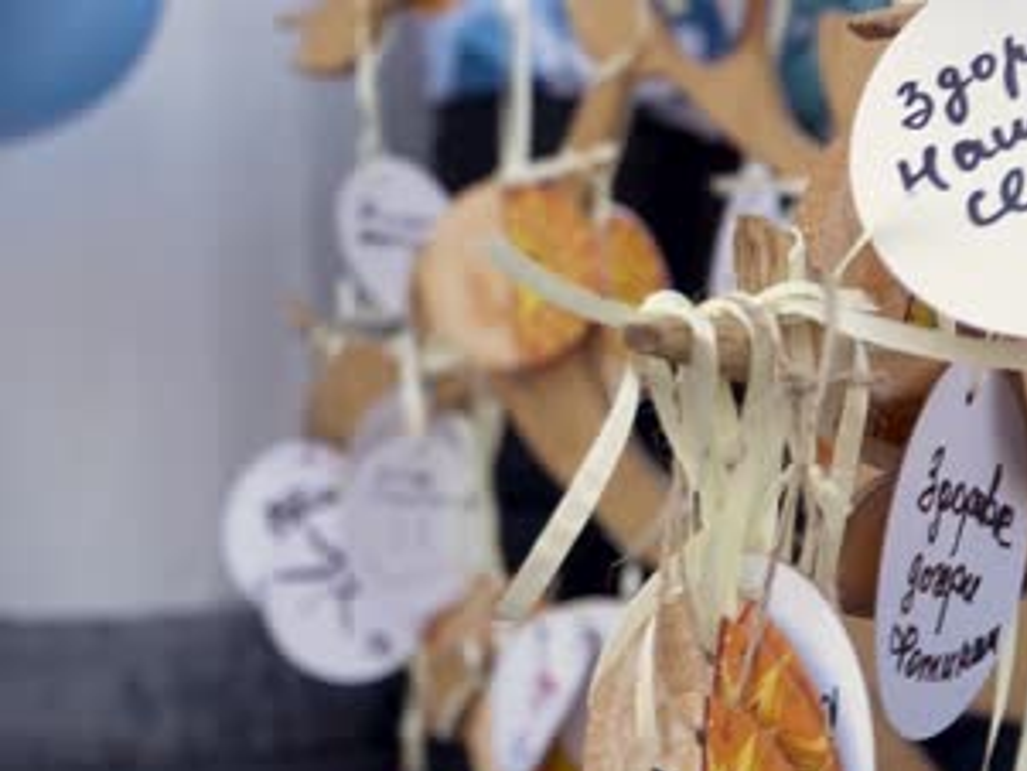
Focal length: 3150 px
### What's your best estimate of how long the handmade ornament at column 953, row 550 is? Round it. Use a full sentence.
Measured end to end, the handmade ornament at column 953, row 550 is approximately 8 cm.

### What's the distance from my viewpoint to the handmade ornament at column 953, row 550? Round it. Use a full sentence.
The camera sees the handmade ornament at column 953, row 550 at a depth of 66 cm.

